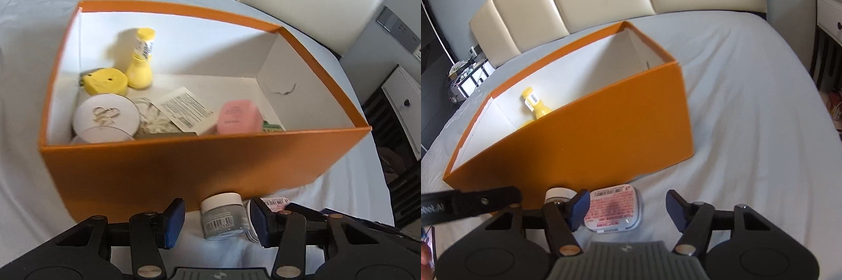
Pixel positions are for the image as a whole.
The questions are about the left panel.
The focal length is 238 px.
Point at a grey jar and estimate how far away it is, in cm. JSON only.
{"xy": [223, 218], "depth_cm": 19.5}
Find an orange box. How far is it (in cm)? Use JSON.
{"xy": [187, 170], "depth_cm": 15.2}
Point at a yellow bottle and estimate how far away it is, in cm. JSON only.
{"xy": [141, 62], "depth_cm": 27.0}
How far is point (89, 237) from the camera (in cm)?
8.0
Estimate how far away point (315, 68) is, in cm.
28.4
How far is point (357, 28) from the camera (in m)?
0.699
